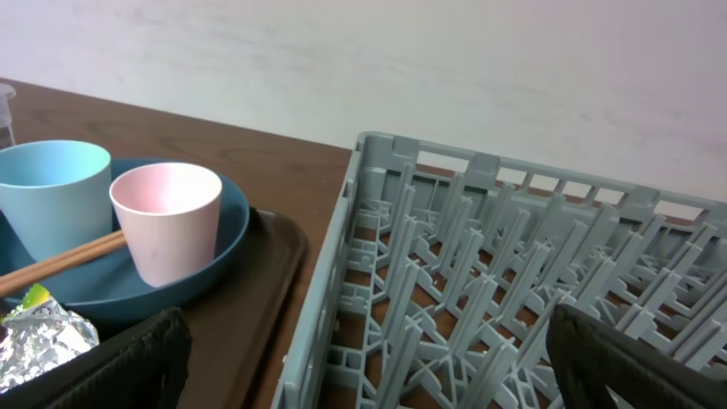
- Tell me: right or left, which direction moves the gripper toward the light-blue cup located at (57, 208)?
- left
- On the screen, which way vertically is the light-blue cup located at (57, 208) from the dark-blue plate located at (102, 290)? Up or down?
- up
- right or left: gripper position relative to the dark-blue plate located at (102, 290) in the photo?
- right
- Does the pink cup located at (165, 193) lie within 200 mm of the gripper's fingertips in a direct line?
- no
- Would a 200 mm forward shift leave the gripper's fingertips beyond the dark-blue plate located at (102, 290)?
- yes
